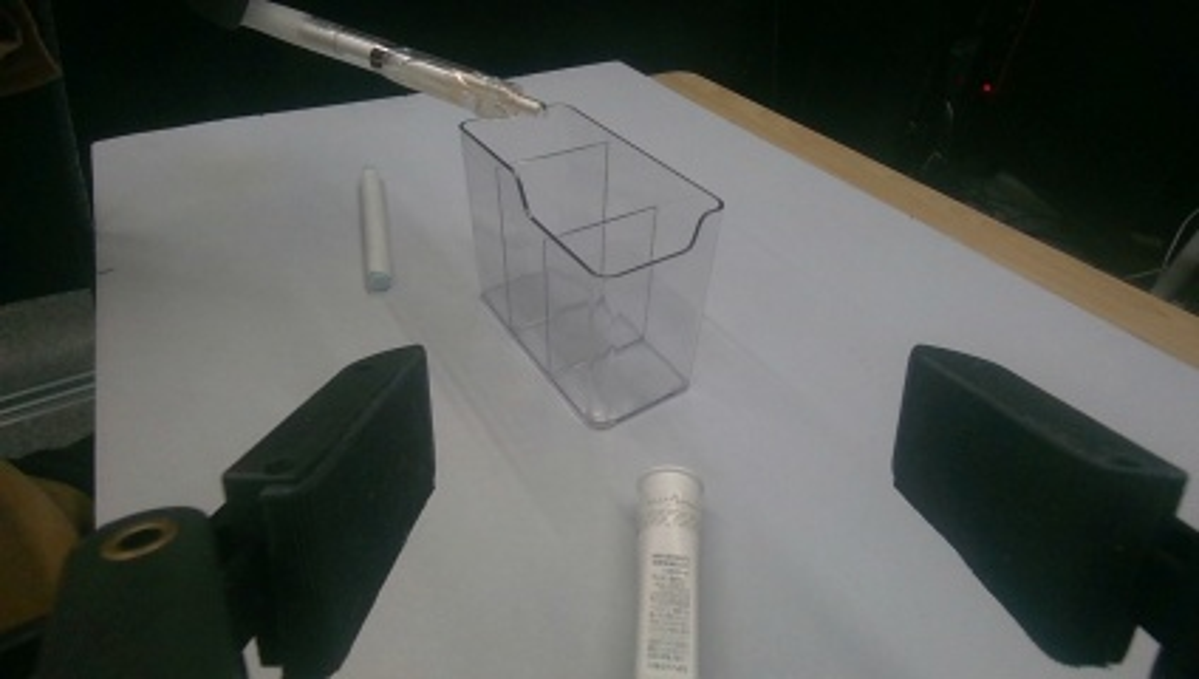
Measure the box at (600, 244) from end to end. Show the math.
True size ≈ 15.1 cm
Opposite edges: (586, 116), (620, 420)
Size in pixels = √((620 - 586)² + (420 - 116)²) = 306 px
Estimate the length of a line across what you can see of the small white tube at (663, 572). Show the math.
True size ≈ 1.9 cm
Opposite edges: (641, 572), (697, 573)
Size in pixels = √((697 - 641)² + (573 - 572)²) = 56 px
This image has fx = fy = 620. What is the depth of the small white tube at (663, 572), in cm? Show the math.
Depth = focal length · true size / size in pixels = 620 · 1.9 / 56 = 21.0 cm
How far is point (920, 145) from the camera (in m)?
1.79
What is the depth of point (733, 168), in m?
0.51
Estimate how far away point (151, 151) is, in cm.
48.3
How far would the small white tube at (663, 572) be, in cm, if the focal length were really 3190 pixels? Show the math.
Depth = focal length · true size / size in pixels = 3190 · 1.9 / 56 = 108.2 cm
